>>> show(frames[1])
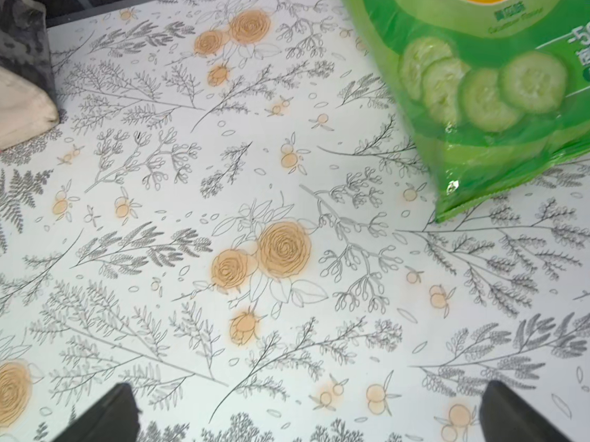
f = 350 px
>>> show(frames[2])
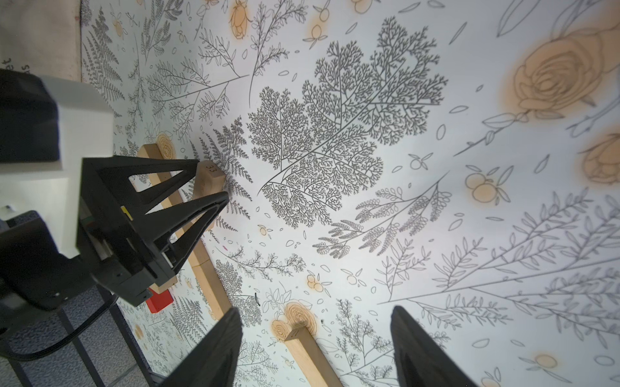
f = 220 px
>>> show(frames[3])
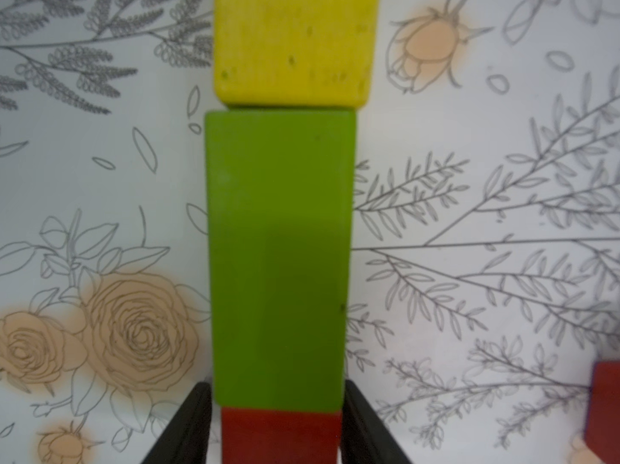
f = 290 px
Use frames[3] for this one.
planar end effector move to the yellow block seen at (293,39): Right: 4 mm and up: 94 mm.
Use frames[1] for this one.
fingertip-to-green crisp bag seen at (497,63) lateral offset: Right: 113 mm.
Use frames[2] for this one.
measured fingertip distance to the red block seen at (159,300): 405 mm.
